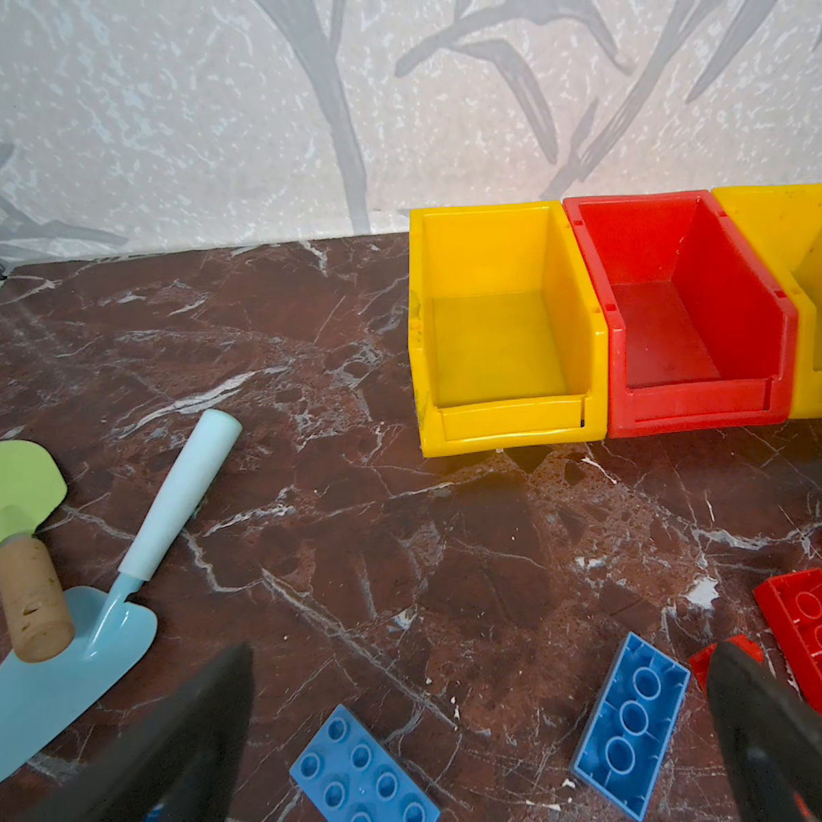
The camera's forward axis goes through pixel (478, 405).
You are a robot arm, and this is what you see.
Assuming camera axes x right, y down, z forward, what's the position vector of the blue trowel with respect to the gripper fingertips, in cm? -> -21.5, 8.1, 12.8
